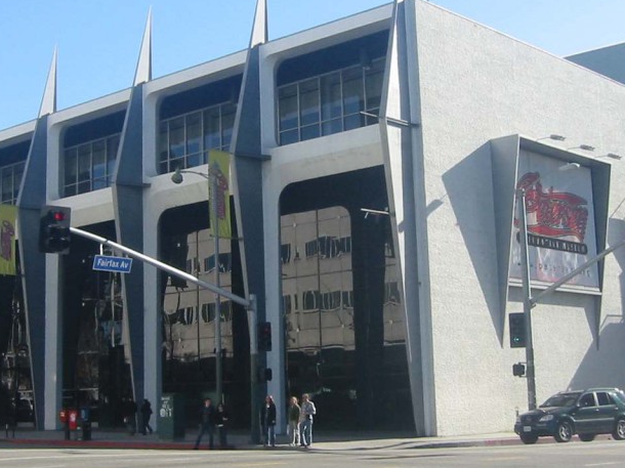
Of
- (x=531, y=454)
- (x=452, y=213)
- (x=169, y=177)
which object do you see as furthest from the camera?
(x=169, y=177)

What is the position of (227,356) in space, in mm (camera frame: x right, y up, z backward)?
(-3953, -5728, -48133)

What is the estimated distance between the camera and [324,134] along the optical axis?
4582 centimetres

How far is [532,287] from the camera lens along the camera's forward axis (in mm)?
44250

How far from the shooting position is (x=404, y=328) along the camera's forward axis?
4098cm

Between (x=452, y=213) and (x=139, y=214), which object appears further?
(x=139, y=214)

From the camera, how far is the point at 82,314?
55661 mm

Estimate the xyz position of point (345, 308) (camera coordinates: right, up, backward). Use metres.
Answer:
(1.40, -3.15, -43.70)

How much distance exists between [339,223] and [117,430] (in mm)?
17785

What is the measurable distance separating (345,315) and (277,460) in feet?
54.8

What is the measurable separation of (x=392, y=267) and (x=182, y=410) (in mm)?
10275

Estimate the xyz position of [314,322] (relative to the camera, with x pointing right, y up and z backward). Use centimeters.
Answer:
(6, -380, -4463)

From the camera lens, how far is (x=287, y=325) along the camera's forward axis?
45385 millimetres

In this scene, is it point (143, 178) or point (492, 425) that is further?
point (143, 178)

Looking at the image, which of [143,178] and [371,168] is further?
[143,178]

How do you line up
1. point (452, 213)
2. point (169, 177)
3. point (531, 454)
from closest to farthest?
1. point (531, 454)
2. point (452, 213)
3. point (169, 177)

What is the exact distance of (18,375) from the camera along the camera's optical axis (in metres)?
59.2

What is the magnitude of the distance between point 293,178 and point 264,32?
23.3 feet

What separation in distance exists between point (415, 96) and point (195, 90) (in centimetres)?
1529

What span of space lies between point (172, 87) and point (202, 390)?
581 inches

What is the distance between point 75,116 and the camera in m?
54.6

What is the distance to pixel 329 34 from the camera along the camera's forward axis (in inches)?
1695

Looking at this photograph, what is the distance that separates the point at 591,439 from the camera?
36035mm
